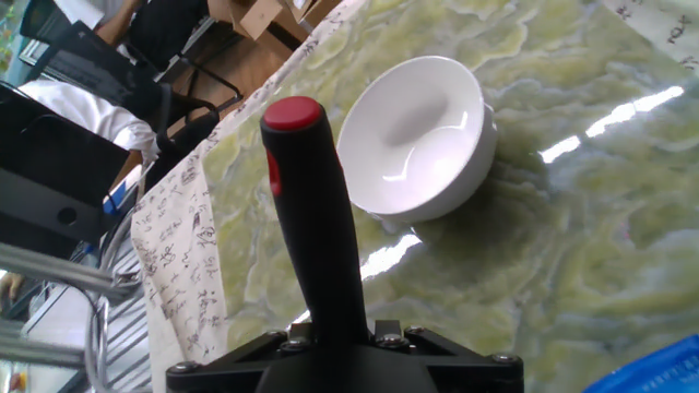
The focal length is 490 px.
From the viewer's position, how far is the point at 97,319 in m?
0.924

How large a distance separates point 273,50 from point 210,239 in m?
1.319

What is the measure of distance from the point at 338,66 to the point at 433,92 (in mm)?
243

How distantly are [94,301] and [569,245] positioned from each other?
2.828ft

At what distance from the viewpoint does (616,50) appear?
481 mm

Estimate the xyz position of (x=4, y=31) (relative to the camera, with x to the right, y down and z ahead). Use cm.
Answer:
(-203.6, -94.1, 288.1)

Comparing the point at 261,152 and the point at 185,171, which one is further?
the point at 185,171

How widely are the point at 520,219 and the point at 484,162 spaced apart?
66mm

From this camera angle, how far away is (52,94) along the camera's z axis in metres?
1.356

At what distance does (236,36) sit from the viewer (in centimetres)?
295.8

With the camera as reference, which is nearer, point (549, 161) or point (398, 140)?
point (549, 161)

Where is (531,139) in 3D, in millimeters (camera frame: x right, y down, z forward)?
(181, -53, 502)

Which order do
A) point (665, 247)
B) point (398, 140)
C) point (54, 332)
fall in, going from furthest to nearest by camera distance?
point (54, 332)
point (398, 140)
point (665, 247)

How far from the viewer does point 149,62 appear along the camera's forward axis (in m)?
2.428

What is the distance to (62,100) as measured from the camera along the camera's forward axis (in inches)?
53.30

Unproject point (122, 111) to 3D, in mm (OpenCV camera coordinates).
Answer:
(-679, -236, 1464)

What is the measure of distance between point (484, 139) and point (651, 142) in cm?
13.9

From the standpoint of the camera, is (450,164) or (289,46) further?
(289,46)

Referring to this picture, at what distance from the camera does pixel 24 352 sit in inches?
32.57

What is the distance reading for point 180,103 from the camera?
6.124ft

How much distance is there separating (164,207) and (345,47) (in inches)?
17.95

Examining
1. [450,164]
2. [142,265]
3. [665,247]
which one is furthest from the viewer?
[142,265]

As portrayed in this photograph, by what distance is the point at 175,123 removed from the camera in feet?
6.645
